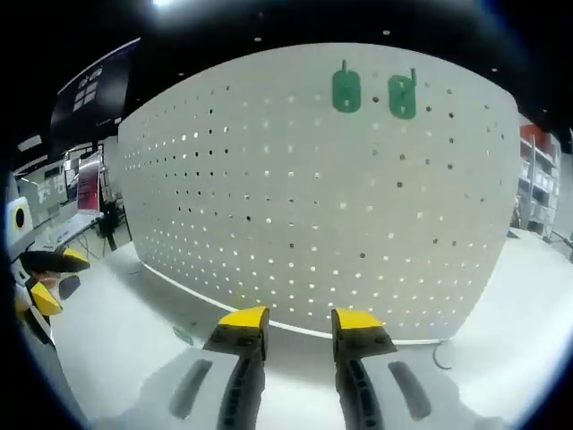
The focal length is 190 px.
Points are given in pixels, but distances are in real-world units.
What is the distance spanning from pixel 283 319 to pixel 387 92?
309mm

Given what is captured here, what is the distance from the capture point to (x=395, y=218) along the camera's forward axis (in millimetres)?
164

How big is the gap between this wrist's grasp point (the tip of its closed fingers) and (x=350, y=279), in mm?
88

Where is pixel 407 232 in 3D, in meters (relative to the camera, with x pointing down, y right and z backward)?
(0.012, 0.109, -0.164)

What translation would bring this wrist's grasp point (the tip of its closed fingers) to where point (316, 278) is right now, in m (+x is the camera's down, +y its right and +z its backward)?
(0.012, 0.011, -0.084)

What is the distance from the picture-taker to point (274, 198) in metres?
0.194

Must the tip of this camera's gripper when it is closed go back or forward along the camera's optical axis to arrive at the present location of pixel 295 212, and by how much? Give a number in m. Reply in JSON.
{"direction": "forward", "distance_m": 0.065}

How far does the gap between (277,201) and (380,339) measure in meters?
0.157

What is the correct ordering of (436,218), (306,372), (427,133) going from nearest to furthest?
1. (427,133)
2. (436,218)
3. (306,372)

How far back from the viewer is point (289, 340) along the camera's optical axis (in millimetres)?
239

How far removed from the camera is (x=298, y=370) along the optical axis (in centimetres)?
19.1

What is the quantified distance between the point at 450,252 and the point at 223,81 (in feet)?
1.043

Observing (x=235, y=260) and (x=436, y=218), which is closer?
(x=436, y=218)

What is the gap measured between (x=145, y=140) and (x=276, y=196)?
0.273 m

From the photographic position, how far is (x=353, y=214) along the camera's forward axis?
175 millimetres

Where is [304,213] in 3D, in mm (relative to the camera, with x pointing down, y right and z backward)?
(-6, 8, -190)

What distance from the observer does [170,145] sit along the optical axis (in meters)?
0.216

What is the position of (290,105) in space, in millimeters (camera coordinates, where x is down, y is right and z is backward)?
(-109, -6, -157)

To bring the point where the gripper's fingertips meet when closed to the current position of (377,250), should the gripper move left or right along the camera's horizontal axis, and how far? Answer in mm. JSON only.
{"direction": "right", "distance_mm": 70}

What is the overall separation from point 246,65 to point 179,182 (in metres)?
0.179

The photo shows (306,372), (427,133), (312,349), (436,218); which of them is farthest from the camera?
(312,349)

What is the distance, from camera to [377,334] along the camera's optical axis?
75 mm

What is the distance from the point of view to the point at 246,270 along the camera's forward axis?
24.1 cm

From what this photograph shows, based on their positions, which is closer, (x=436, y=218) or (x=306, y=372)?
(x=436, y=218)

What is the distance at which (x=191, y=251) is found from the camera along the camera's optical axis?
0.883 ft

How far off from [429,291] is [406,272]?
4.8cm

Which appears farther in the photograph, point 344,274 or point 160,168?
point 160,168
